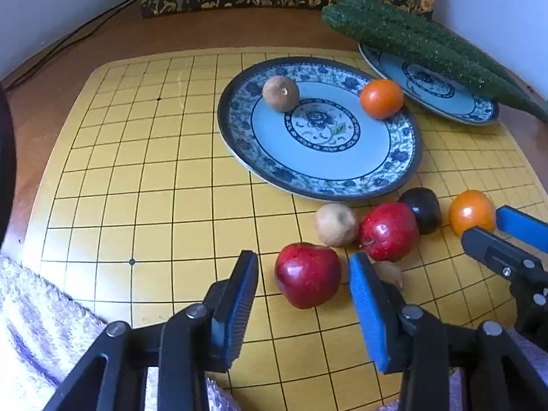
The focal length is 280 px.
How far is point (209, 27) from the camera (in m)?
0.28
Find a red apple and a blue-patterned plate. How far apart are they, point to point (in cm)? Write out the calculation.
Red apple: at (307, 269), depth ≈ 11.1 cm
Blue-patterned plate: at (321, 149), depth ≈ 18.2 cm
Difference across the image ≈ 6.0 cm
Depth difference = 18.2 − 11.1 = 7.1 cm
Total distance = √(difference across the image² + depth difference²) = √(6.0² + 7.1²) = 9.3 cm
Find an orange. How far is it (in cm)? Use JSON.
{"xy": [381, 96], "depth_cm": 18.8}
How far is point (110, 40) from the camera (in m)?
0.25
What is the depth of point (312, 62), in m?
0.23
